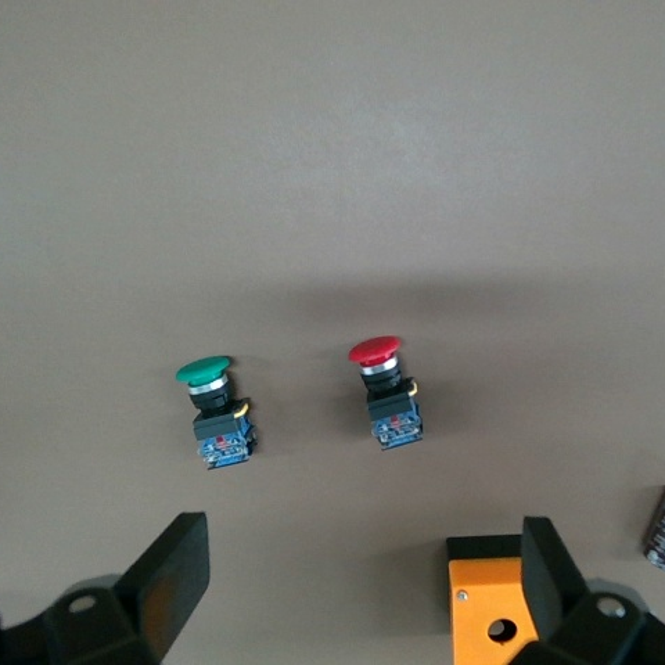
Should I tell a person facing the camera to turn to their right from the red cap located at [376, 349] to find the green-capped button located at [205, 370]?
1. yes
2. no
Answer:
1
A point further along the ray from the green-capped button located at [205, 370] past the red cap located at [376, 349] lies on which side of the red cap located at [376, 349], right or left?
1. left
2. right
Answer:
2
